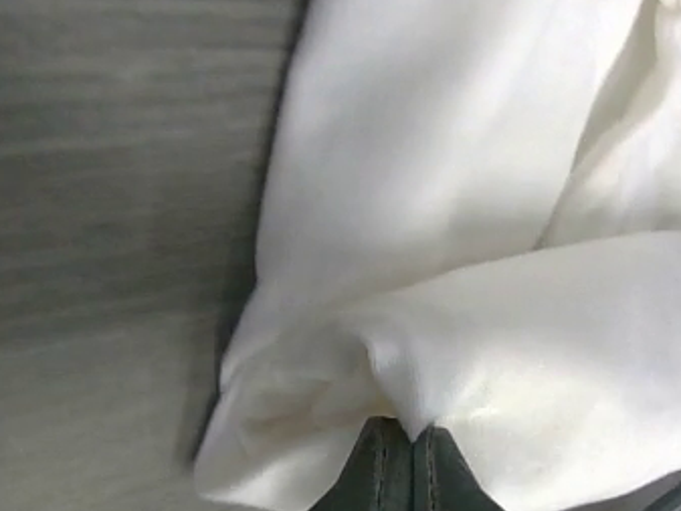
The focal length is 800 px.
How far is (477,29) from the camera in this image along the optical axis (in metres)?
0.156

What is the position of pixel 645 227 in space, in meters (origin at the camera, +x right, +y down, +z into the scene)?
(0.092, -0.009, 0.232)

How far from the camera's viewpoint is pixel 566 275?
18.1 centimetres

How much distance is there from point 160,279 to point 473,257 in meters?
0.075

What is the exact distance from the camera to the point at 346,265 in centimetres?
16.1

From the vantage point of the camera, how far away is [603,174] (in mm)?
209

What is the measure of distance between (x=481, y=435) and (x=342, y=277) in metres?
0.043

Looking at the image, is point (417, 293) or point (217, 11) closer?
point (217, 11)

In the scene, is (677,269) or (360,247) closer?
(360,247)

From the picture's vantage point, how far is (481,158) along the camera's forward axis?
0.572ft

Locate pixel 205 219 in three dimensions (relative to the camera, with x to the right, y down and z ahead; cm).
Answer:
(-2.4, -0.6, 14.9)

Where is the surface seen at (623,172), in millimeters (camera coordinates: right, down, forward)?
(77, -23, 213)

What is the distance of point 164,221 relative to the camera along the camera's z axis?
0.143m

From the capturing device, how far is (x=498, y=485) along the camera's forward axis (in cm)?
16.1

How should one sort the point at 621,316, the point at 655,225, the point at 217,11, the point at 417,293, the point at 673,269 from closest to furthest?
1. the point at 217,11
2. the point at 417,293
3. the point at 621,316
4. the point at 673,269
5. the point at 655,225

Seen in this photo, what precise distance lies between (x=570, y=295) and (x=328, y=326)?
62 mm

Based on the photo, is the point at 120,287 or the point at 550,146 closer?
the point at 120,287

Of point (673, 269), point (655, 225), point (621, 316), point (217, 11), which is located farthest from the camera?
point (655, 225)

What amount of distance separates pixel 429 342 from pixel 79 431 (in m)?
0.069

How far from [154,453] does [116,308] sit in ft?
0.133

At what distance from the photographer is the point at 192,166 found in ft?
0.467

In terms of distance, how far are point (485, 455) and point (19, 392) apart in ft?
0.289

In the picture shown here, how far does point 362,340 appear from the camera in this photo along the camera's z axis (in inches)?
5.55
